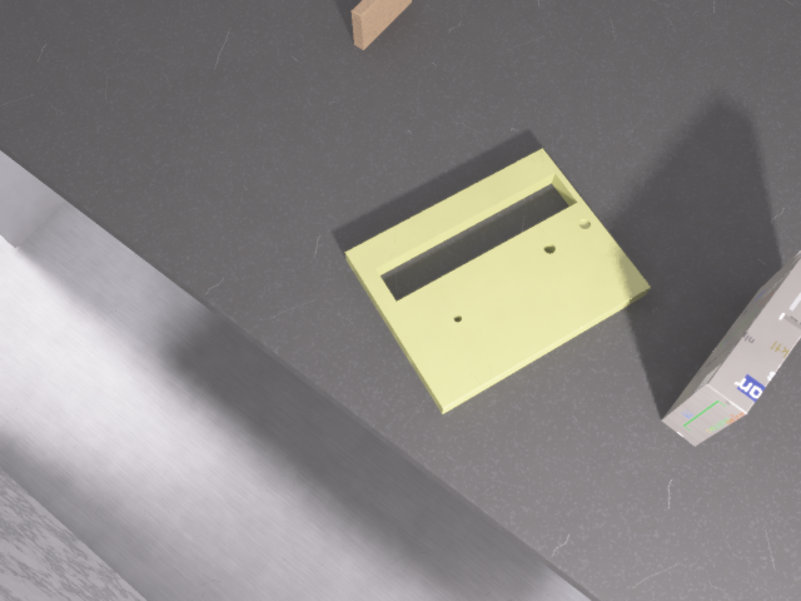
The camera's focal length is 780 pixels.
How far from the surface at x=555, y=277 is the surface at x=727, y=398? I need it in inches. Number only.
6.8
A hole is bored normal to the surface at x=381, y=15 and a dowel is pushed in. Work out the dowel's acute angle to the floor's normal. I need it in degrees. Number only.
90
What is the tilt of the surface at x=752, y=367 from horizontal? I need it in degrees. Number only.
0
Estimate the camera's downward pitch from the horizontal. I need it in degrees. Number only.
67
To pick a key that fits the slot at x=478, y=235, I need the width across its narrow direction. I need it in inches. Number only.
1.3
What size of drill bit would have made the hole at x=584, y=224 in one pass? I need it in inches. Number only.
0.4
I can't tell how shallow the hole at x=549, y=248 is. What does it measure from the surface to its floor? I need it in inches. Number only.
0.4
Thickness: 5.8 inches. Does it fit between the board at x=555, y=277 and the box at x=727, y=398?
no
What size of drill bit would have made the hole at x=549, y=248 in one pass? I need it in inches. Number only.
0.4
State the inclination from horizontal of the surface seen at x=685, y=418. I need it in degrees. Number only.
90
